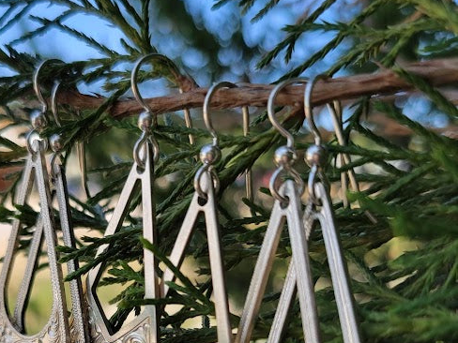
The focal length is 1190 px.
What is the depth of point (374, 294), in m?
0.192
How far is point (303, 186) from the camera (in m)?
0.188
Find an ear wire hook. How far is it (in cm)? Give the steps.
Location: (316, 147)
Edge pixels: (311, 78), (315, 203)
Apparent size = √((315 − 311)² + (203 − 78)²) = 125 px
Real size ≈ 2.0 cm
Distance = focal length × real size / apparent size = 1190 × 2.0 / 125 = 19.0 cm
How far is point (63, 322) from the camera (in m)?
0.206
